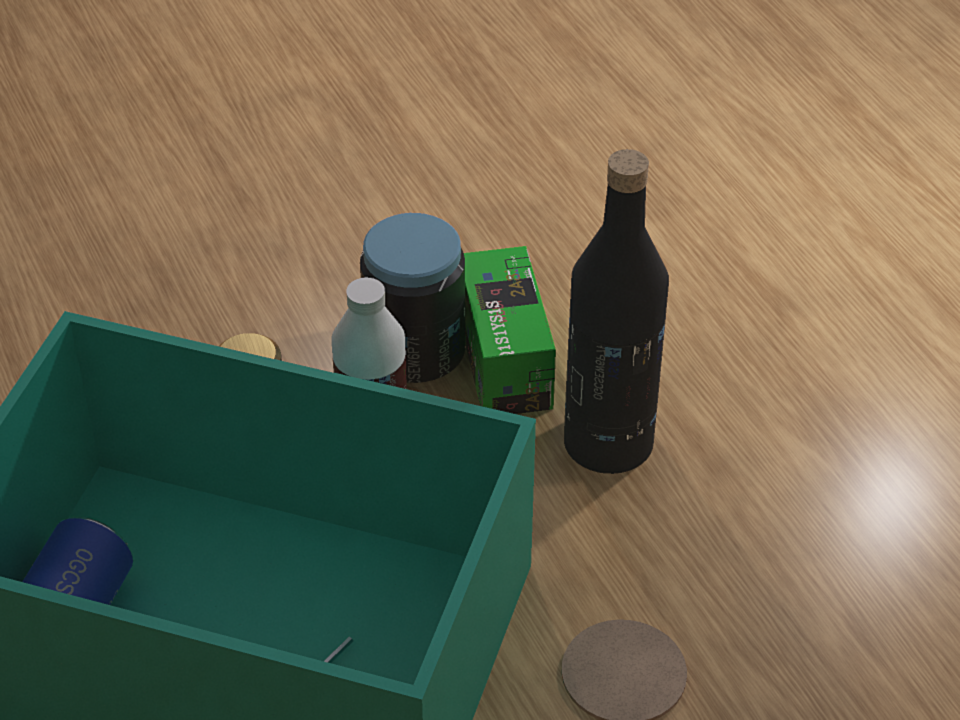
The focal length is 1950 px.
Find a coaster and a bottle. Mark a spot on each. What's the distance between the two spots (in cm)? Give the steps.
Coaster: pixel (624, 671), depth ≈ 147.1 cm
Bottle: pixel (616, 330), depth ≈ 150.1 cm
Offset across the image ≈ 25.8 cm
Depth offset = 150.1 − 147.1 = 3.0 cm
Total distance = √(offset across the image² + depth offset²) = √(25.8² + 3.0²) = 26.0 cm
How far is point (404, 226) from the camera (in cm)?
164.4
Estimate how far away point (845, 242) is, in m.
1.823
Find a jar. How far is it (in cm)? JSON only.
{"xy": [421, 288], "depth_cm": 161.2}
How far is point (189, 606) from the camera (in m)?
1.515
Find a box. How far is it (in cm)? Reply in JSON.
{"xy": [508, 332], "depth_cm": 163.1}
